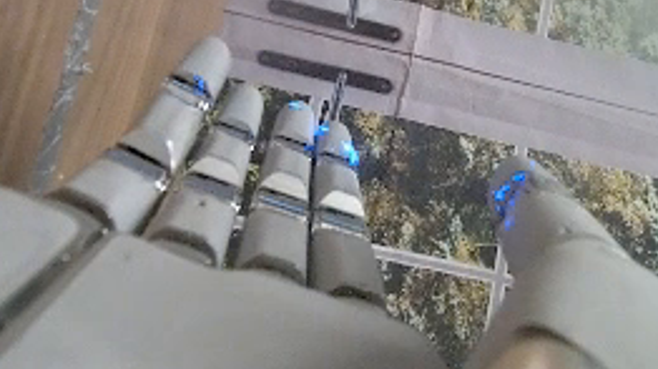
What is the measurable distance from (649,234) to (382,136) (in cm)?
26.3

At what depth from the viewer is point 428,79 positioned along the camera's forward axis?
502 millimetres

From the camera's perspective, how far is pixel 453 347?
0.506m

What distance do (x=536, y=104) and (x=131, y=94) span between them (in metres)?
0.357

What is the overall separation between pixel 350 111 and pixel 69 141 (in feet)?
0.929

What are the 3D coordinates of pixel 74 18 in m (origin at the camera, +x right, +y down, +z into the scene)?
(-0.102, -0.062, 0.227)

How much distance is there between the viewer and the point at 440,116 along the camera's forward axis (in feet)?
1.650

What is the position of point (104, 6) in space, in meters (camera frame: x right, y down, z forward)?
(-0.100, -0.075, 0.252)

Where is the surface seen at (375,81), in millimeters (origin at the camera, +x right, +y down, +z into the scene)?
(43, -87, 500)

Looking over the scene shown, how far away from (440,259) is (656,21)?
0.960 ft

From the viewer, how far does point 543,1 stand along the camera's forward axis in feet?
1.659

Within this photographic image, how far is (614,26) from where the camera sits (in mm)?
508

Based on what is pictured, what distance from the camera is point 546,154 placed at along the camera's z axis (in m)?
0.508

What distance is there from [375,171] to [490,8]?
177 millimetres

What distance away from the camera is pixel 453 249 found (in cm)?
50.5

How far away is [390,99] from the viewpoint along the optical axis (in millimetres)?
501

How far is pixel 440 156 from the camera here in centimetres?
50.3
